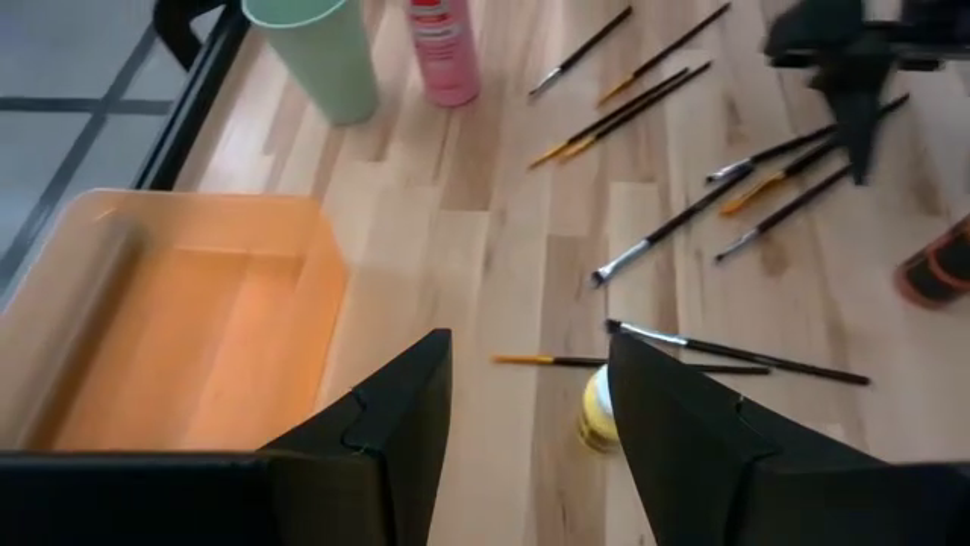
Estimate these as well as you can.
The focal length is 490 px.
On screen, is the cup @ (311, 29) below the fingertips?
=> no
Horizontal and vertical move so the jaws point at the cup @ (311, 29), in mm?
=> left by 132, up by 101
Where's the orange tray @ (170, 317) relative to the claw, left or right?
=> left
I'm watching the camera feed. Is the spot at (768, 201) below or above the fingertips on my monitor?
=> above
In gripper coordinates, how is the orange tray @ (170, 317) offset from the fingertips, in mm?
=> left by 245, down by 95, forward by 230
